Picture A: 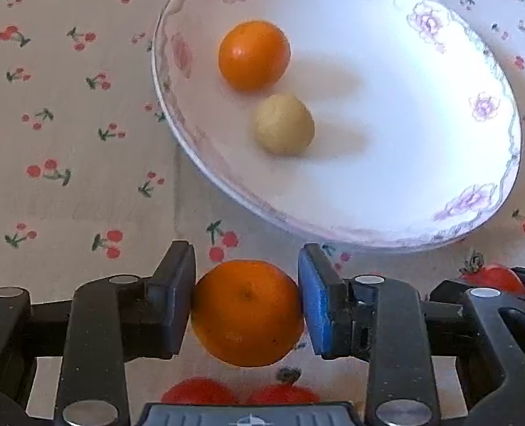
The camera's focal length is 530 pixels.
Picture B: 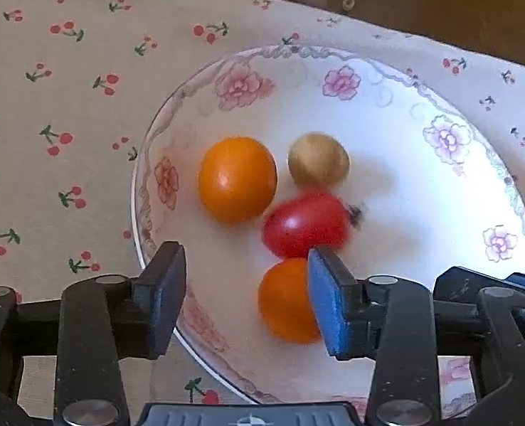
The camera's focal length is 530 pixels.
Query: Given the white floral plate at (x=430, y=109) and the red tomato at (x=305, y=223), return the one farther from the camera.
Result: The white floral plate is the farther one.
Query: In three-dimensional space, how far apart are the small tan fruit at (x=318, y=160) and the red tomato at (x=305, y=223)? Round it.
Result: Just about 4 centimeters.
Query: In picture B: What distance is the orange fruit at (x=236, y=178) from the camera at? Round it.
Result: Around 21 centimeters.
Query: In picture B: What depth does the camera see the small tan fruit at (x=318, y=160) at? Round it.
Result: Estimated at 23 centimeters.
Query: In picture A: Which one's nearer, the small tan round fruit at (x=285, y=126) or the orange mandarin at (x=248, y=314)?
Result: The orange mandarin.
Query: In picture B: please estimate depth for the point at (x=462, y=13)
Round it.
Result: Looks like 82 centimeters.
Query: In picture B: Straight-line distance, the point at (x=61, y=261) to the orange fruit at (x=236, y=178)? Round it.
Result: Around 8 centimeters, point to point.
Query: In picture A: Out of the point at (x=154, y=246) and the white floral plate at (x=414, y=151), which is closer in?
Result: The point at (x=154, y=246), by the look of it.
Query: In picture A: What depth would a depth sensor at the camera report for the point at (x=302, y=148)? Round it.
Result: Its depth is about 23 centimeters.
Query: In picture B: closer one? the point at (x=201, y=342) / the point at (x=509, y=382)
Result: The point at (x=509, y=382).
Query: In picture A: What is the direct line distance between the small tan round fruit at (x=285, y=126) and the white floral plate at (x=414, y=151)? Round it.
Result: About 8 centimeters.
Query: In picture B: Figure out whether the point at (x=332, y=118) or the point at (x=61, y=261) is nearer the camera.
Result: It's the point at (x=61, y=261).
